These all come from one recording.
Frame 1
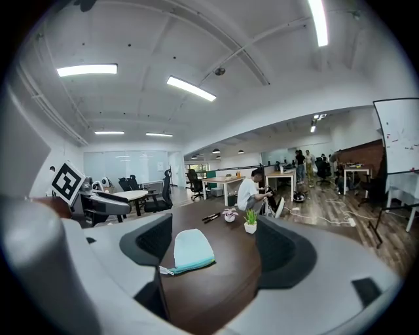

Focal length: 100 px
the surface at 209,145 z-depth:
4.3 m.
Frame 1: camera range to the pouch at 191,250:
0.3 m.
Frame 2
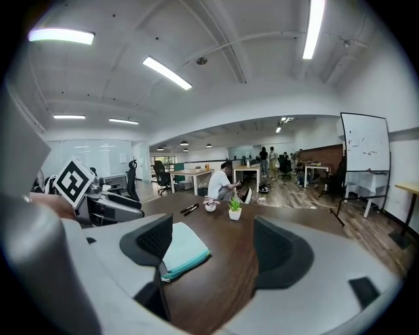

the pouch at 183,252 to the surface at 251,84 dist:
3.6 m.
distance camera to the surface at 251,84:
2.3 m.
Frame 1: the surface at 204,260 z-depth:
0.3 m.
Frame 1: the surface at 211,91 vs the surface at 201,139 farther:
The surface at 201,139.
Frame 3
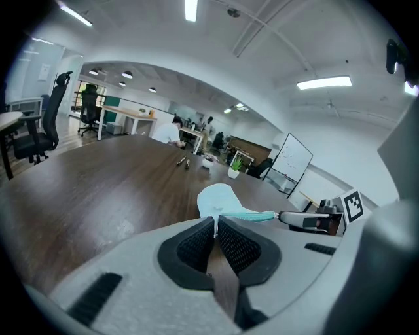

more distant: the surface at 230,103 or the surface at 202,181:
The surface at 230,103.
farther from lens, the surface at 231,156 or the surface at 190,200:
The surface at 231,156.
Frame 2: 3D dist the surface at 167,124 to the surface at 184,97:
1.4 m.
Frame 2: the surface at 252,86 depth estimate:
2.3 m.
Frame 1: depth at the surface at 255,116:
2.6 m.
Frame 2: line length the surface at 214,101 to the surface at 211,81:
0.7 m.
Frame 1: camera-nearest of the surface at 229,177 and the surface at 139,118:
The surface at 229,177.
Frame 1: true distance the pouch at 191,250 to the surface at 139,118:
5.2 m.
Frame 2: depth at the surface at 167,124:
4.0 m.
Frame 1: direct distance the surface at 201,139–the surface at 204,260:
4.6 m.
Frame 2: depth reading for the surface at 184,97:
3.3 m.
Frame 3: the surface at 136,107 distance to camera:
2.0 m.
